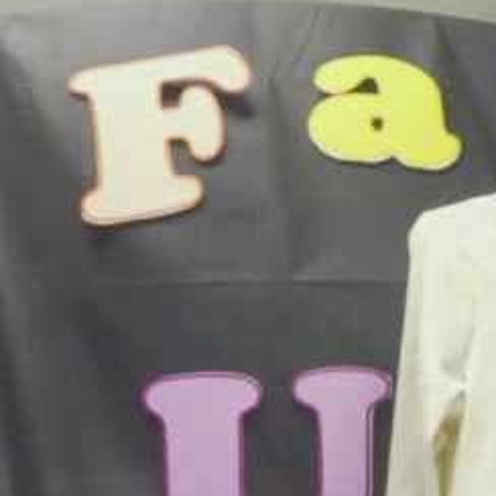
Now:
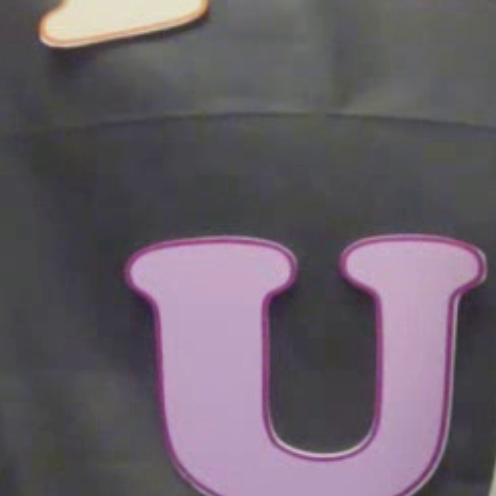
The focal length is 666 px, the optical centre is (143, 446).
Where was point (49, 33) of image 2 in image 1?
[88, 212]
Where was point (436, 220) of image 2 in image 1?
[358, 355]
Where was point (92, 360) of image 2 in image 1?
[115, 464]
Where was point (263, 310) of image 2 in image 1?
[238, 423]
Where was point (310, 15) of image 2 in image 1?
[275, 198]
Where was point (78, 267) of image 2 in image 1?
[107, 396]
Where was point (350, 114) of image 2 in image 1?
[299, 279]
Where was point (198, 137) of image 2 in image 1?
[192, 298]
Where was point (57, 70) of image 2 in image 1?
[93, 242]
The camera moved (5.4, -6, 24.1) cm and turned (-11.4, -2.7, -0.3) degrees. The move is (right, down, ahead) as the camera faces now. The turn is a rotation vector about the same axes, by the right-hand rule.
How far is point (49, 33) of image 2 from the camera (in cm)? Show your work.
Same point in image 1: (88, 212)
Lens distortion: too large to triangulate
Depth ≈ 54.5 cm
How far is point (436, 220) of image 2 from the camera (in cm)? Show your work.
Same point in image 1: (358, 355)
Lens distortion: too large to triangulate
Depth ≈ 54.0 cm
